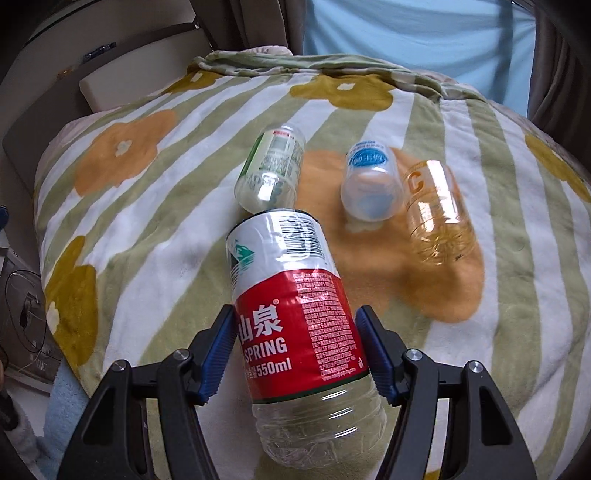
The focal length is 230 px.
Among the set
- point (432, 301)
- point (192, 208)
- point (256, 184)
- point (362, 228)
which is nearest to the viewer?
point (432, 301)

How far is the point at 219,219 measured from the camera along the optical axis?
9.50 inches

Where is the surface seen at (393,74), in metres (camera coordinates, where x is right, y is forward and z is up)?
(0.243, 0.398, 0.444)

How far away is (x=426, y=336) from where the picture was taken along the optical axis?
0.147 meters

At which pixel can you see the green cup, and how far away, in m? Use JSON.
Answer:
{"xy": [271, 170], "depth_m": 0.196}

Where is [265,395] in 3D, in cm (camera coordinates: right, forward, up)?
(-1.2, 7.8, -5.8)

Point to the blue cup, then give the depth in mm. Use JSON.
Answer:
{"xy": [371, 184], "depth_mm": 190}

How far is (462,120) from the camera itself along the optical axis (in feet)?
1.034

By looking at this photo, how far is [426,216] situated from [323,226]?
0.102 meters

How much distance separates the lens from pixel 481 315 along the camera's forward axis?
14.4cm

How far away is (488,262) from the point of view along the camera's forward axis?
0.173 meters

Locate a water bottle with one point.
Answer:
(295, 321)

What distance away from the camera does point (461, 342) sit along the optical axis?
0.136 meters

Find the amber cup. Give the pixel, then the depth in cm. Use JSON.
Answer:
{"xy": [437, 210], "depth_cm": 15.2}

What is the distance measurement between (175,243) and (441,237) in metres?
0.258

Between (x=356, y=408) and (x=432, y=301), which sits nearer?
(x=356, y=408)

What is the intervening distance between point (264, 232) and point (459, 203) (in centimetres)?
16.2

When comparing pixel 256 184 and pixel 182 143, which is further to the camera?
pixel 182 143

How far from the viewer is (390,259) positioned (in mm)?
190

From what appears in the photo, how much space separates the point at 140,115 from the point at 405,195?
2.255 ft

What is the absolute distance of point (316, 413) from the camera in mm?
73
